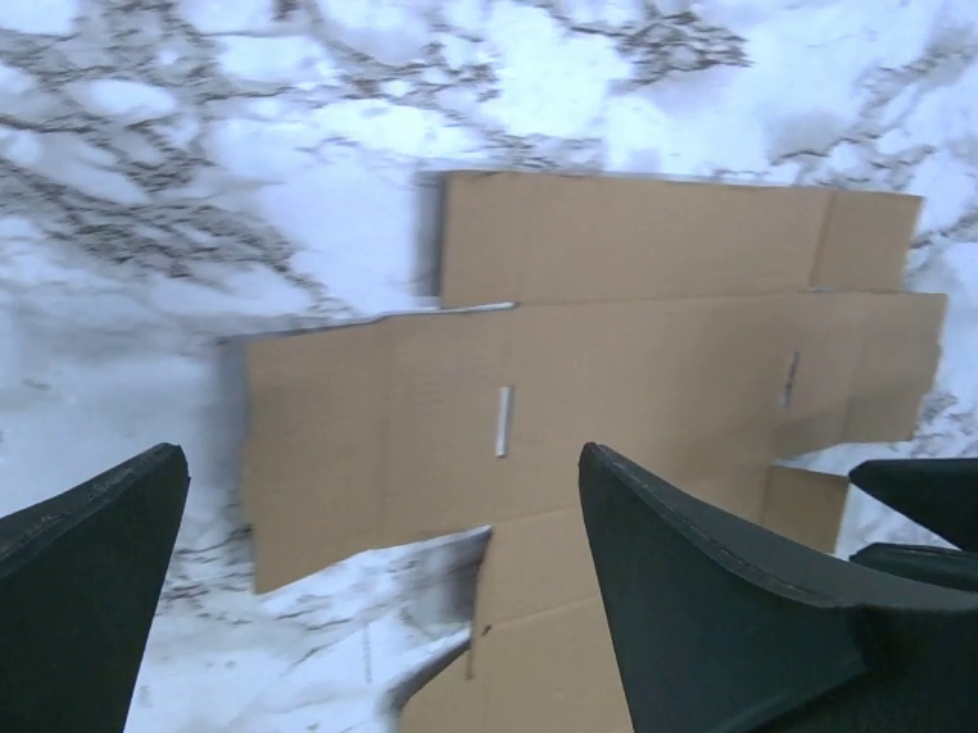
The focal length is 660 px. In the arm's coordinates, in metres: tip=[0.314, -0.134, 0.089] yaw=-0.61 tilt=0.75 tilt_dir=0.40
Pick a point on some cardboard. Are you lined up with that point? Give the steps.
Cardboard: at (714, 342)
Spot straight below the gripper: (282, 377)
Offset right in the image ≈ 0.203 m
Offset up in the image ≈ -0.007 m, after correcting for the viewing angle (in raw pixels, the point is above the landing spot)
Image right, in the arm's axes = (cos(yaw), sin(yaw)) = (cos(-0.61), sin(-0.61)) = (0.820, -0.573)
Image up, in the arm's axes = (-sin(yaw), cos(yaw)) = (0.573, 0.820)
Move = offset right × image right + offset up × image up = 0.203 × (0.820, -0.573) + (-0.007) × (0.573, 0.820) = (0.162, -0.122) m
Target = tip + move = (0.314, -0.134) + (0.162, -0.122) = (0.476, -0.256) m
Length of the move = √(0.162² + (-0.122)²) = 0.203 m
Lined up (within 0.02 m)? 0.203 ≥ 0.02, so no
